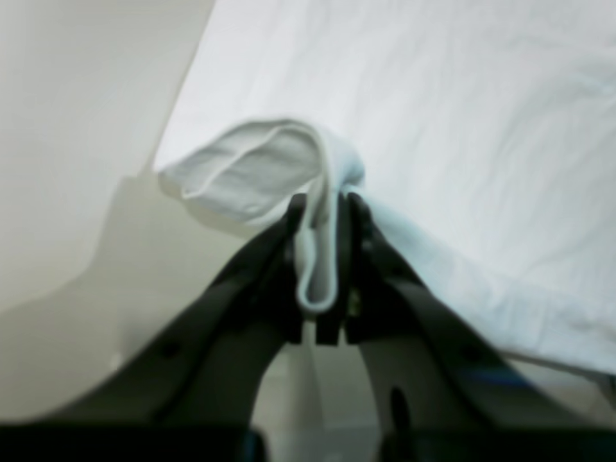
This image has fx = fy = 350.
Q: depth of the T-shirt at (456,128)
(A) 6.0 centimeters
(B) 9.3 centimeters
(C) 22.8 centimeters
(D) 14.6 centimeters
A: C
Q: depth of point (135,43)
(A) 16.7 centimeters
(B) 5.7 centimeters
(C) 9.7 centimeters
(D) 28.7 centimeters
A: A
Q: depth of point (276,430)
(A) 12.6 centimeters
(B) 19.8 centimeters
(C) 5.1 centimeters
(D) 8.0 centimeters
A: B
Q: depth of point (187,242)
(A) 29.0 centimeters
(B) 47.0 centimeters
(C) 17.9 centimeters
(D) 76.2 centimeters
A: C
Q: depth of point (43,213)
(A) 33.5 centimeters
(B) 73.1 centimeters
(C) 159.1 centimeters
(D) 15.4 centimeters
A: D
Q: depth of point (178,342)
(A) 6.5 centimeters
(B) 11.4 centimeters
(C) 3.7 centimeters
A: A
